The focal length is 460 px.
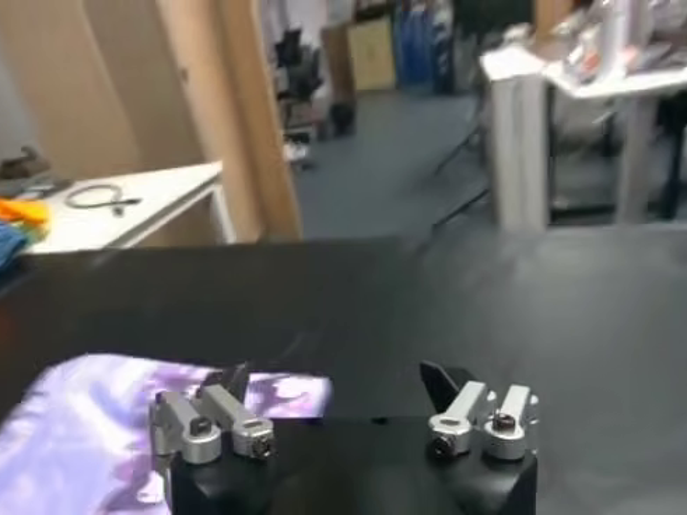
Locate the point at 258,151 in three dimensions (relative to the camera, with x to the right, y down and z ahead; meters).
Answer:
(-0.456, -0.559, 2.433)

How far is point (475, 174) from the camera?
320.7 cm

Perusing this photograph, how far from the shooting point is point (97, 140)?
90.06 inches

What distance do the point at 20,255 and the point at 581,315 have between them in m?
0.991

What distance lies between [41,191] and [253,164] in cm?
121.0

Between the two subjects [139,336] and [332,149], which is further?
[332,149]

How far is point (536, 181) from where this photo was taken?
1236 millimetres

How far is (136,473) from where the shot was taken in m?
0.325

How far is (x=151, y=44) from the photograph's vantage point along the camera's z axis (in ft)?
6.292

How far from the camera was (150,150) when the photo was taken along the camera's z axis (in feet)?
7.312

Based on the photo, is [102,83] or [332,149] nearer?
[102,83]

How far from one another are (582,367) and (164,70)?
6.753 ft

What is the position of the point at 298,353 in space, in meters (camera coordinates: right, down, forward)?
(-0.045, 0.095, 0.453)

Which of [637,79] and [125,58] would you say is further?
[125,58]

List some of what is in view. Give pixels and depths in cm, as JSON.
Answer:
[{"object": "shirt", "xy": [104, 421], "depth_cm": 37.2}]

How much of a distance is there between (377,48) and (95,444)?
751.3 centimetres

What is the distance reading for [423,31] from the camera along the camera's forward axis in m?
6.820

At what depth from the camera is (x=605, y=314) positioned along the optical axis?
1.392 feet
